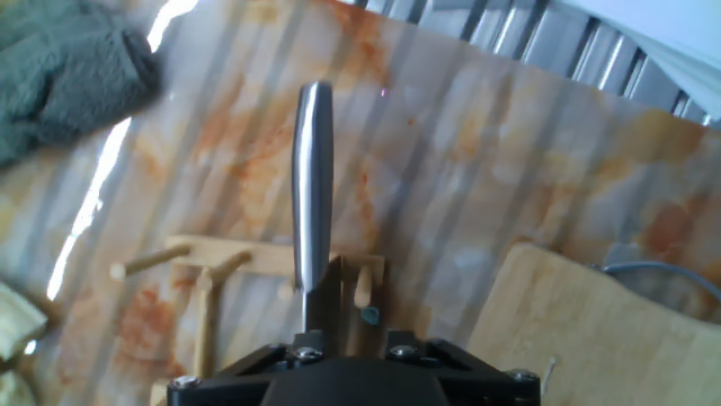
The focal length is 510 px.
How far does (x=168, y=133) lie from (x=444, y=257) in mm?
223

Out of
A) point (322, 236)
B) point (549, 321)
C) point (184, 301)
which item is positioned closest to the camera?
point (322, 236)

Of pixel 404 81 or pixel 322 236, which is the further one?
pixel 404 81

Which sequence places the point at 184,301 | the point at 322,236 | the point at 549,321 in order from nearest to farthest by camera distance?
1. the point at 322,236
2. the point at 549,321
3. the point at 184,301

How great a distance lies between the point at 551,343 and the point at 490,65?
0.201 meters

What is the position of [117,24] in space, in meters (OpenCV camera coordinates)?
(-0.170, -0.120, 0.353)

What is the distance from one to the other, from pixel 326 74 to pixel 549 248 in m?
0.206

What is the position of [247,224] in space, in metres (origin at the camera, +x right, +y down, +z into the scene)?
(-0.087, 0.020, 0.378)

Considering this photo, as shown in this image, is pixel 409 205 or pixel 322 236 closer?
pixel 322 236

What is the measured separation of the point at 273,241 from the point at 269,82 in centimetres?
11.7

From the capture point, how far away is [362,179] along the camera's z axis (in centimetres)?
37.4

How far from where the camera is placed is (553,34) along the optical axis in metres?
0.367

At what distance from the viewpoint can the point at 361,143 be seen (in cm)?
37.2

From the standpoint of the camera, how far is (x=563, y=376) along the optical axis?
1.179 ft

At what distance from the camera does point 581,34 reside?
0.367 metres

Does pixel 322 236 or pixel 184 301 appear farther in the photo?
pixel 184 301

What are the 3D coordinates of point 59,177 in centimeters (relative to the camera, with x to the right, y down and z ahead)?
(-22.6, -1.5, 38.0)

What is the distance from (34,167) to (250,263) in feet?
0.583

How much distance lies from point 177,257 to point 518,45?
11.35 inches

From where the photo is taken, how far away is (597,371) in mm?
359

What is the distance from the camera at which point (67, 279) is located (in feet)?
1.258

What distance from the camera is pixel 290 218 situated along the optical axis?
0.376 m

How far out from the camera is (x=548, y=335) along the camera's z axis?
0.358 meters
